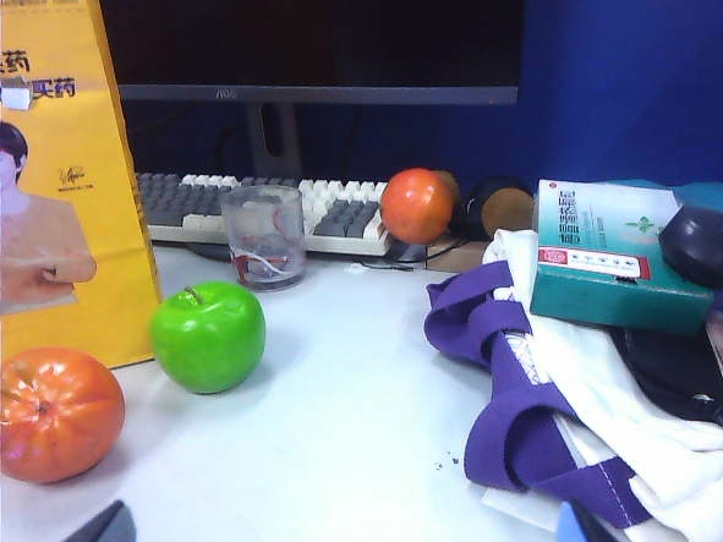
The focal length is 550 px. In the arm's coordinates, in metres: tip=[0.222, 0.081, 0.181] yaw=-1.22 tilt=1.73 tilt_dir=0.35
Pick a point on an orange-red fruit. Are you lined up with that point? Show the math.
Orange-red fruit: pixel (55, 414)
Going straight down, the gripper lands: below the picture
Error right in the picture ≈ -0.185 m
Error up in the picture ≈ 0.177 m
Picture right, in the arm's axes = (cos(yaw), sin(yaw)) = (cos(-1.22), sin(-1.22)) = (0.344, -0.939)
Picture up, in the arm's axes = (-sin(yaw), cos(yaw)) = (0.939, 0.344)
Move = error right × picture right + error up × picture up = -0.185 × (0.344, -0.939) + 0.177 × (0.939, 0.344) = (0.103, 0.235) m
Goal = tip + move = (0.222, 0.081) + (0.103, 0.235) = (0.325, 0.316) m
Distance to move = √(0.103² + 0.235²) = 0.257 m
Lined up (within 0.02 m)? 0.257 ≥ 0.02, so no
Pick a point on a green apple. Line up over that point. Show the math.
Green apple: pixel (208, 337)
Going straight down, the gripper lands: below the picture
Error right in the picture ≈ -0.129 m
Error up in the picture ≈ 0.259 m
Picture right, in the arm's axes = (cos(yaw), sin(yaw)) = (cos(-1.22), sin(-1.22)) = (0.344, -0.939)
Picture up, in the arm's axes = (-sin(yaw), cos(yaw)) = (0.939, 0.344)
Move = error right × picture right + error up × picture up = -0.129 × (0.344, -0.939) + 0.259 × (0.939, 0.344) = (0.199, 0.210) m
Goal = tip + move = (0.222, 0.081) + (0.199, 0.210) = (0.421, 0.291) m
Distance to move = √(0.199² + 0.210²) = 0.289 m
Lined up before moving (within 0.02 m)? 0.289 ≥ 0.02, so no
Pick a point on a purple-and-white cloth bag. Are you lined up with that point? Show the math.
Purple-and-white cloth bag: pixel (575, 404)
Going straight down, the gripper lands: below the picture
Error right in the picture ≈ 0.099 m
Error up in the picture ≈ 0.189 m
Picture right, in the arm's axes = (cos(yaw), sin(yaw)) = (cos(-1.22), sin(-1.22)) = (0.344, -0.939)
Picture up, in the arm's axes = (-sin(yaw), cos(yaw)) = (0.939, 0.344)
Move = error right × picture right + error up × picture up = 0.099 × (0.344, -0.939) + 0.189 × (0.939, 0.344) = (0.212, -0.028) m
Goal = tip + move = (0.222, 0.081) + (0.212, -0.028) = (0.434, 0.053) m
Distance to move = √(0.212² + (-0.028)²) = 0.214 m
Lined up (within 0.02 m)? 0.214 ≥ 0.02, so no
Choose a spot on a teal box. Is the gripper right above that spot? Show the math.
Teal box: pixel (612, 251)
Going straight down, the gripper lands: below the picture
Error right in the picture ≈ 0.145 m
Error up in the picture ≈ 0.288 m
Picture right, in the arm's axes = (cos(yaw), sin(yaw)) = (cos(-1.22), sin(-1.22)) = (0.344, -0.939)
Picture up, in the arm's axes = (-sin(yaw), cos(yaw)) = (0.939, 0.344)
Move = error right × picture right + error up × picture up = 0.145 × (0.344, -0.939) + 0.288 × (0.939, 0.344) = (0.320, -0.037) m
Goal = tip + move = (0.222, 0.081) + (0.320, -0.037) = (0.542, 0.044) m
Distance to move = √(0.320² + (-0.037)²) = 0.322 m
Lined up (within 0.02 m)? 0.322 ≥ 0.02, so no
